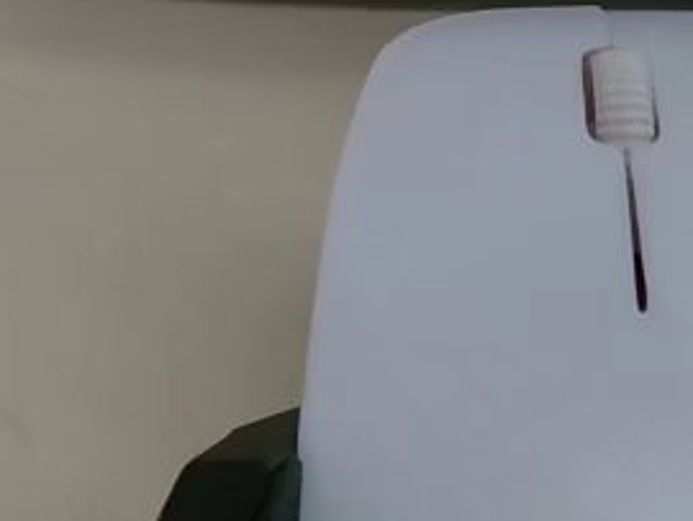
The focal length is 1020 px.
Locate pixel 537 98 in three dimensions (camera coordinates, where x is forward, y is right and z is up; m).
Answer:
(0.099, 0.019, 0.016)

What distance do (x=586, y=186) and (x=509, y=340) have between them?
0.018 m

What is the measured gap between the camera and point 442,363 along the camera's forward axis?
80 mm

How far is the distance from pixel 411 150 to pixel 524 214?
1.4cm

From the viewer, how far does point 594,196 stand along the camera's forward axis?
0.088 m

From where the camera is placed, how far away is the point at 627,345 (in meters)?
0.078

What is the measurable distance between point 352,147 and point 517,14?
3.0 centimetres

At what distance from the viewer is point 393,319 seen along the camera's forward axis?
0.274 feet

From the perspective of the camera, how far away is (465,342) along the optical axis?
0.265 feet

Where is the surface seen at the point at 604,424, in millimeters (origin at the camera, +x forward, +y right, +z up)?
(75, 19, -12)

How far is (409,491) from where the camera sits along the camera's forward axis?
0.243 ft

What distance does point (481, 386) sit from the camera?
7.8cm

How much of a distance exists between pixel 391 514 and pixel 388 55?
55 mm

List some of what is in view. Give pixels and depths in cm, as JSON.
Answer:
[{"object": "mouse", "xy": [635, 488], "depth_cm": 7.1}]

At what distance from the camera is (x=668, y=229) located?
8.5 centimetres
